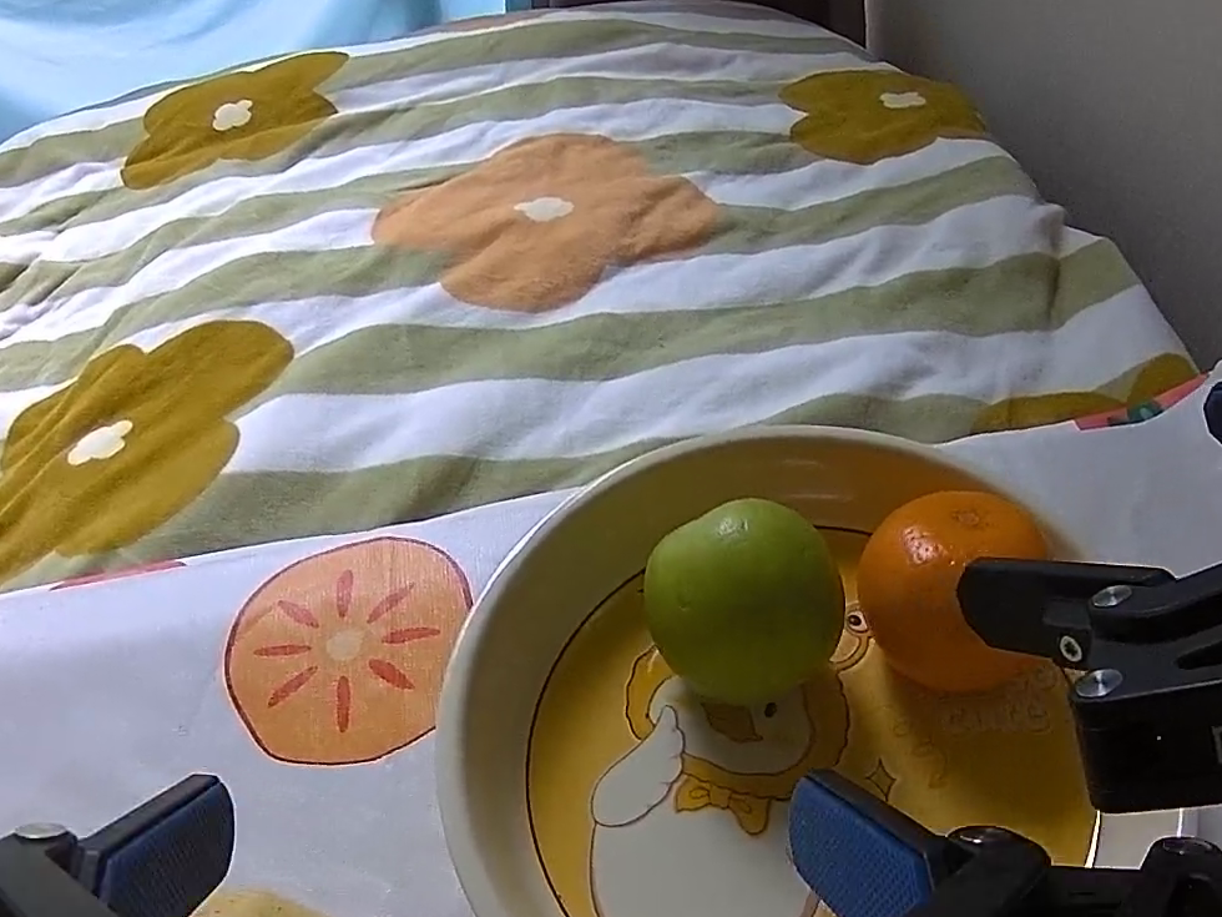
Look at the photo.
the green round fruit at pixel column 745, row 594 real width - 5.0 centimeters
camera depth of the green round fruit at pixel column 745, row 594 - 22.1 centimeters
